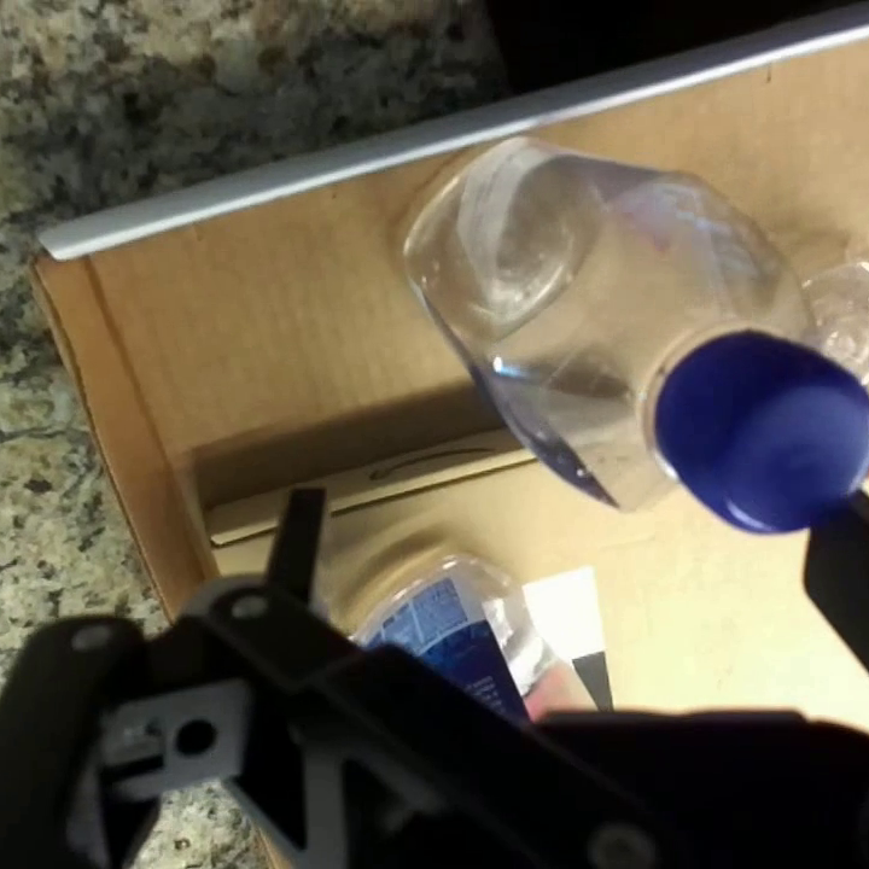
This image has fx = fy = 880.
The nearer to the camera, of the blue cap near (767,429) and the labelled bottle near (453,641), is the blue cap.
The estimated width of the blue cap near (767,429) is 3.2 cm.
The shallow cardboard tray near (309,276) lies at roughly 29.4 cm from the camera.
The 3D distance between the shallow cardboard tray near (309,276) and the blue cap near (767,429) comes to 19.0 cm.
